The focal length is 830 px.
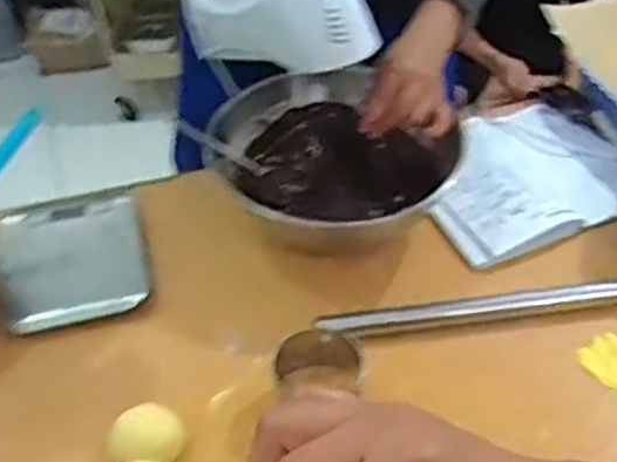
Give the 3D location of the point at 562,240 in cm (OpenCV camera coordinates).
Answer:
(26.5, 1.0, 84.9)

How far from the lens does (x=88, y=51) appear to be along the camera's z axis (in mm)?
2221

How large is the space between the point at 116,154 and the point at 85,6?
61.4 cm

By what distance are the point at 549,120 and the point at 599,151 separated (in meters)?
0.083

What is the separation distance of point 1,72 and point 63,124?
34.1cm

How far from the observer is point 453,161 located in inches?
34.60

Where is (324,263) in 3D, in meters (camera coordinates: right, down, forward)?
(0.017, 0.034, 0.864)

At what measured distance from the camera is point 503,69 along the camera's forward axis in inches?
81.42

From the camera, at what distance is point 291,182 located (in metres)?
0.874

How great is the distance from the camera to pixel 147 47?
2.155 m

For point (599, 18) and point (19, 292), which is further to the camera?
point (599, 18)

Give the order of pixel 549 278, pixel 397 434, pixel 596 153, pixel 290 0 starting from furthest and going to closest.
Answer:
pixel 596 153, pixel 549 278, pixel 290 0, pixel 397 434

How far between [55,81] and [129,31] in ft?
1.434

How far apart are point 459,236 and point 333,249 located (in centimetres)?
13.5

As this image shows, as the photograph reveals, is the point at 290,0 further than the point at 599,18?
No

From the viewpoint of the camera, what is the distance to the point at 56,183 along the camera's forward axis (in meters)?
2.388

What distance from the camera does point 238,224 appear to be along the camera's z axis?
0.877 meters

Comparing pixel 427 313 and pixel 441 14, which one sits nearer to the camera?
pixel 427 313

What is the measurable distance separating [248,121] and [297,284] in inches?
8.60

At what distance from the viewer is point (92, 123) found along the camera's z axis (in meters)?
2.316

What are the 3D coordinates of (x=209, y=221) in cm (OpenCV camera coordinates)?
(-10.2, -1.0, 87.9)

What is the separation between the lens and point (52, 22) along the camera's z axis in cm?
248.5

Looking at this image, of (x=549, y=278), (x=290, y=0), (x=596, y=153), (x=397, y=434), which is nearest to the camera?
(x=397, y=434)
